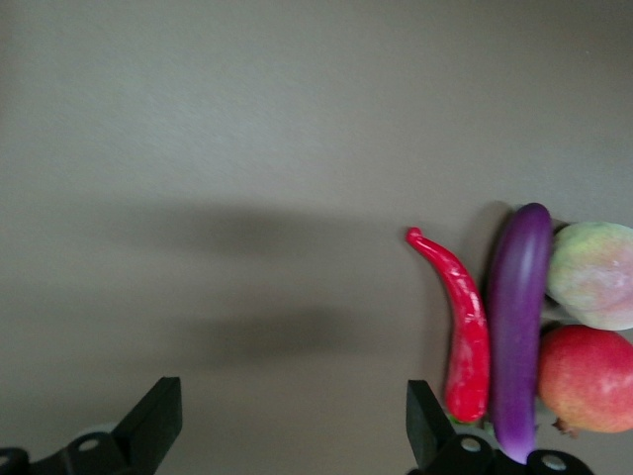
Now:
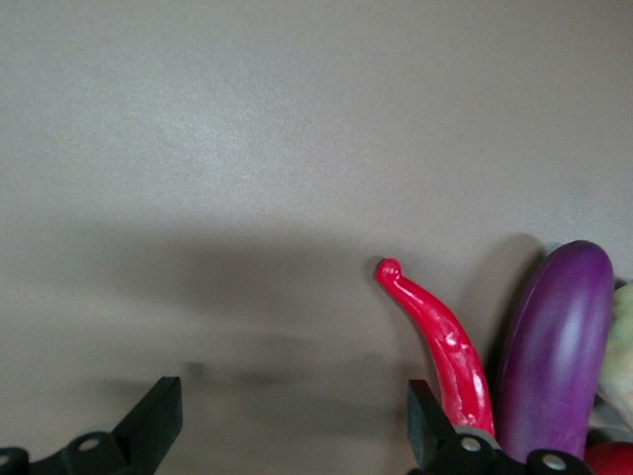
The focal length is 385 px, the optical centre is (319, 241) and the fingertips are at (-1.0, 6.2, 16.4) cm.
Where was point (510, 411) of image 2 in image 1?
[494, 309]
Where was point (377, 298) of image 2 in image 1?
[407, 253]
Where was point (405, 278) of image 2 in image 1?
[425, 238]
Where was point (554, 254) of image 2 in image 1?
[516, 214]
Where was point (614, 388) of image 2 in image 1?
[556, 290]
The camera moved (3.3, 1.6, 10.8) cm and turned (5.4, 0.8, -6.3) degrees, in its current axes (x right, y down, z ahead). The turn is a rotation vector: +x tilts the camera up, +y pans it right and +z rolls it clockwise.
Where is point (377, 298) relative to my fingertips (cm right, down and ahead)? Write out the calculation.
In image 1: (407, 253)
Lens distortion: small, but the parallax is too slight for a reliable depth
Depth ≈ 18.0 cm
Right of the camera = (x − centre x) × depth / focal length = (377 − 319) × 18.0 / 385 = 2.7 cm
Down from the camera = (y − centre y) × depth / focal length = (298 − 241) × 18.0 / 385 = 2.7 cm
From the fingertips = (right, down, depth) − fingertips = (2.7, 2.7, 18.0) − (-1.0, 6.2, 16.4) = (3.7, -3.5, 1.6) cm
Between the fingers? no
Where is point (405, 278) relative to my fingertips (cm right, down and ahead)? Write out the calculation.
In image 1: (425, 238)
Lens distortion: small, but the parallax is too slight for a reliable depth
Depth ≈ 17.5 cm
Right of the camera = (x − centre x) × depth / focal length = (405 − 319) × 17.5 / 385 = 3.9 cm
Down from the camera = (y − centre y) × depth / focal length = (278 − 241) × 17.5 / 385 = 1.7 cm
From the fingertips = (right, down, depth) − fingertips = (3.9, 1.7, 17.5) − (-1.0, 6.2, 16.4) = (4.9, -4.5, 1.1) cm
Between the fingers? no
